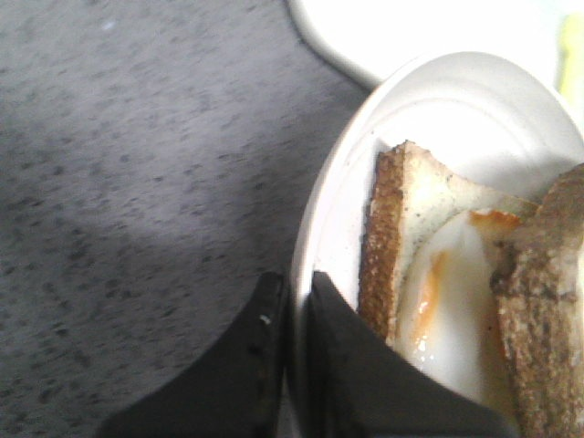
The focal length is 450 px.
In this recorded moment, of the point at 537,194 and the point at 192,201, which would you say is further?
the point at 537,194

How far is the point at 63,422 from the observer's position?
5.24 inches

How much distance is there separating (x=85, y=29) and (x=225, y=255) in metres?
0.093

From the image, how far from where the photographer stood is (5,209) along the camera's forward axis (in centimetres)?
12.9

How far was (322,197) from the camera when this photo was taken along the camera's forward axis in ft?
0.385

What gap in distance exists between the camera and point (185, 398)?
0.210ft

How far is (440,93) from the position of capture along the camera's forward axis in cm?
18.3

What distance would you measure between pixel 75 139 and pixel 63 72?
0.021 m

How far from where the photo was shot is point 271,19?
0.203m

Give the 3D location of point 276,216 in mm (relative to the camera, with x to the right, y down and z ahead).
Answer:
(-7, 8, 194)

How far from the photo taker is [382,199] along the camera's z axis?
0.550 ft

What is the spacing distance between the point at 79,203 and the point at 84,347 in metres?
0.044

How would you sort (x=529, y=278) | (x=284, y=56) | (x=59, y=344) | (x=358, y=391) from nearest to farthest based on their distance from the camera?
(x=358, y=391) → (x=59, y=344) → (x=529, y=278) → (x=284, y=56)

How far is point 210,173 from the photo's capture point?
0.175 metres

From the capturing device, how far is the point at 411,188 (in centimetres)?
16.4

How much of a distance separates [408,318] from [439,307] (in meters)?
0.013

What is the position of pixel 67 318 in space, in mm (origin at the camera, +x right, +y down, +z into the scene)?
(-68, 36, 137)

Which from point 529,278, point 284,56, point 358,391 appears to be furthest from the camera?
point 284,56

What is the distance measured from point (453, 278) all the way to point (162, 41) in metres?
0.138

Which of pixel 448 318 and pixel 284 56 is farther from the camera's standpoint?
pixel 284 56

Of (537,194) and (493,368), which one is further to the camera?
(537,194)

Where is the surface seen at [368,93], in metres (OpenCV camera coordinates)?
(0.041, -0.057, 0.244)

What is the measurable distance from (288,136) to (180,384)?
0.147 meters
